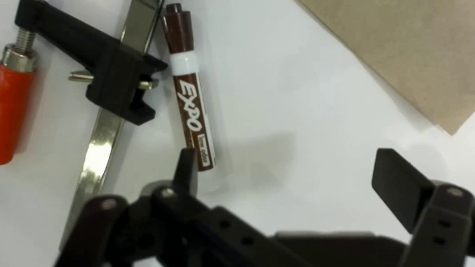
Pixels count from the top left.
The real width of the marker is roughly 0.6 in.
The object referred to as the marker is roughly 4.0 in long.
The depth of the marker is 7.3 in.
